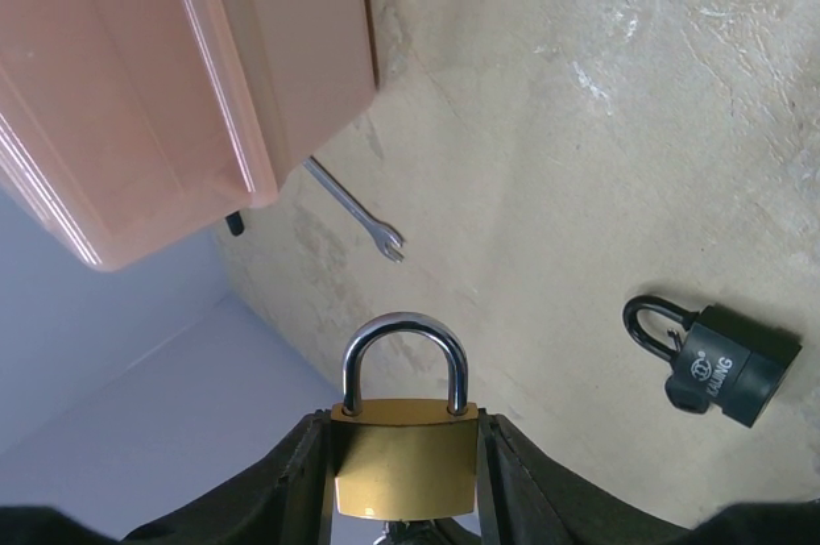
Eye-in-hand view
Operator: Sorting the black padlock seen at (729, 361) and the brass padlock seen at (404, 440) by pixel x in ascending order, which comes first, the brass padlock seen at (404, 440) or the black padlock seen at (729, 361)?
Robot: the brass padlock
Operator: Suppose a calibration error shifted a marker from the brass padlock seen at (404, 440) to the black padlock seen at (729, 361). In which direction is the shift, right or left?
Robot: right
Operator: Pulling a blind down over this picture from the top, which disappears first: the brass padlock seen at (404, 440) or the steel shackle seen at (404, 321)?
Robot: the steel shackle
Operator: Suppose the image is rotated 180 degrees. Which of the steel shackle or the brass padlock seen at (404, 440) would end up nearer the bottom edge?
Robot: the steel shackle
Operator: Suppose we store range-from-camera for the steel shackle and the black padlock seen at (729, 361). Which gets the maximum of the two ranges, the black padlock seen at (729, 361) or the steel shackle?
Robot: the black padlock
